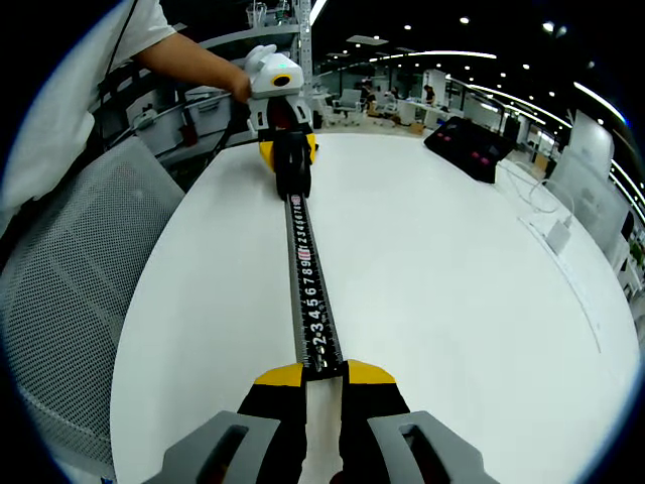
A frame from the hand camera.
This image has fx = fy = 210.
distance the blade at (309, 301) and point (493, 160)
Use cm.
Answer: 47.3 cm.
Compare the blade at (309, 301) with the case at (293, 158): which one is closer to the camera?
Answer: The blade.
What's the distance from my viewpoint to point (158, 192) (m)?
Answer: 0.270 m.
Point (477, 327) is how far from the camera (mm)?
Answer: 141 mm.
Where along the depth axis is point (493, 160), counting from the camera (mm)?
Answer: 319 mm.
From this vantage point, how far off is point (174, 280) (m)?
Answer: 0.171 m.
